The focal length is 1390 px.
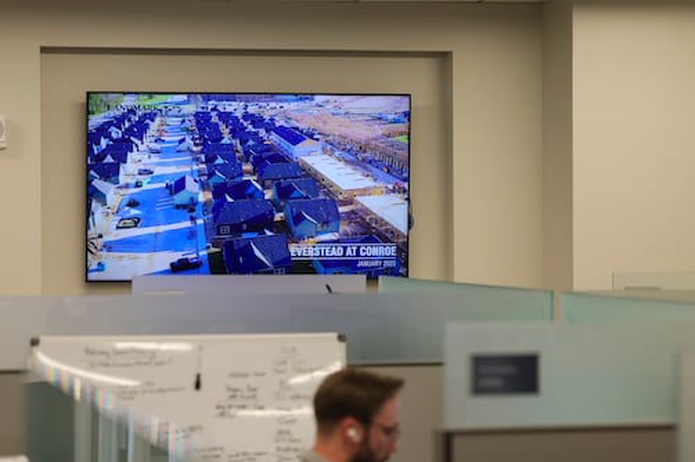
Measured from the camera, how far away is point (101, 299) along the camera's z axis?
469 cm

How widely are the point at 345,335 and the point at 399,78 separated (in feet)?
14.8

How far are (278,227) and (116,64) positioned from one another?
1441 mm

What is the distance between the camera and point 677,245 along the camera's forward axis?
8.71 meters

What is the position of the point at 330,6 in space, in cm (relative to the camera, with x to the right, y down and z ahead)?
(-11, -142, 879)

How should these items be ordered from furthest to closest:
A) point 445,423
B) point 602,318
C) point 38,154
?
1. point 38,154
2. point 602,318
3. point 445,423

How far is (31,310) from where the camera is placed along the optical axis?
15.2 feet

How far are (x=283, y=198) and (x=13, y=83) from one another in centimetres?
180

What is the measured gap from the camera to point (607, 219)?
8579 mm

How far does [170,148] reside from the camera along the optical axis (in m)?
8.64

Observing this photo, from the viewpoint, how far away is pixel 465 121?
29.4 ft

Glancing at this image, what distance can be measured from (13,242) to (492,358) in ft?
20.3

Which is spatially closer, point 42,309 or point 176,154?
point 42,309

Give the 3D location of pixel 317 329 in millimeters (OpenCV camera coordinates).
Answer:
(-103, 343, 4809)

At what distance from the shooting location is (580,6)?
851 centimetres

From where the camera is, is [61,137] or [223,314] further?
[61,137]

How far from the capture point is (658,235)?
8.68 m

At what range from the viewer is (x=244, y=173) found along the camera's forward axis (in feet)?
28.7

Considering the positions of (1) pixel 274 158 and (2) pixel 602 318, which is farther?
(1) pixel 274 158

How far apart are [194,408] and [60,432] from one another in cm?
52

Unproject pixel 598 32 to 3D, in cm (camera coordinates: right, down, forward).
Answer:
(154, -122, 853)

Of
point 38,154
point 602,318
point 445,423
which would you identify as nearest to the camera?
point 445,423

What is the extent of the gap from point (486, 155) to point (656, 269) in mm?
1304
